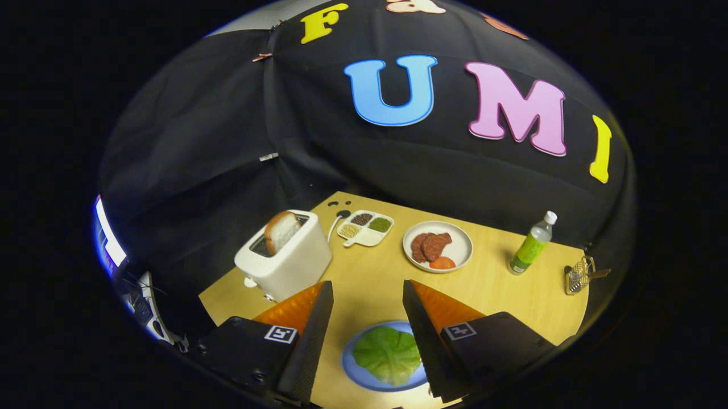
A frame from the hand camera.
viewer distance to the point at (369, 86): 51 centimeters
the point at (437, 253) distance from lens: 46 centimeters
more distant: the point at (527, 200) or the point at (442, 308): the point at (527, 200)
